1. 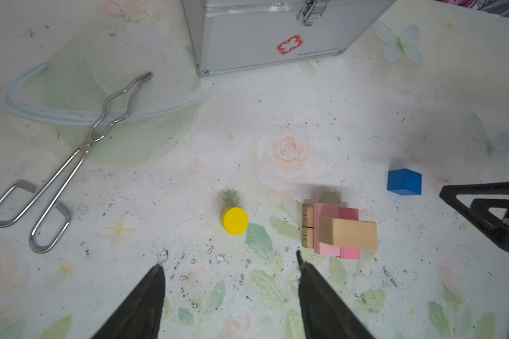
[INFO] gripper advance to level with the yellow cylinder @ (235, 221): 139 mm
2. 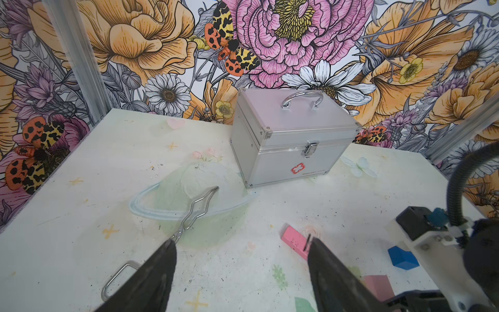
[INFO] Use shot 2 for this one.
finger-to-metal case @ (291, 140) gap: 278 mm
